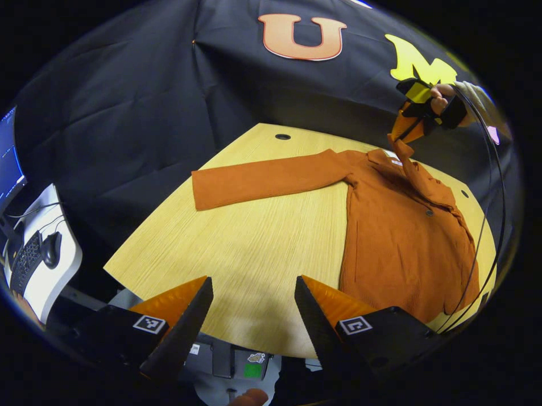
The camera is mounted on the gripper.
Q1. Is the surface at column 241, row 118 farther from the camera than the shirt @ column 402, row 243?
A1. Yes

Q2. Between the shirt @ column 402, row 243 and the table @ column 237, row 248, how far is it? Use a full sentence.
A2. The distance separating the table @ column 237, row 248 and the shirt @ column 402, row 243 is roughly 293 mm.

Q3. The table @ column 237, row 248 and the surface at column 348, row 181: which of them is farther from the lens? Use a full sentence.
A3. In terms of distance to the camera, between the table @ column 237, row 248 and the surface at column 348, row 181 the larger belongs to the surface at column 348, row 181.

Q4. Give me the depth of the surface at column 216, row 96. Use a full sentence.
A4. Relative to the camera, the surface at column 216, row 96 sits at a depth of 609 mm.

Q5. How far away from the viewer does the surface at column 324, row 200 sit? Use a full sentence.
A5. Looking through the camera, the surface at column 324, row 200 is about 350 mm away.

Q6. Where along the depth axis is the surface at column 195, row 82, counting from the camera? Use a full sentence.
A6. The surface at column 195, row 82 is at a depth of 521 mm.

Q7. Measure the surface at column 351, row 320 to the surface at column 241, row 118, straight line. Use a full sentence.
A7. The 3D distance between the surface at column 351, row 320 and the surface at column 241, row 118 comes to 820 mm.

Q8. Camera-to-surface at column 351, row 320 range? Use a full sentence.
A8. The camera sees the surface at column 351, row 320 at a depth of 68 mm.

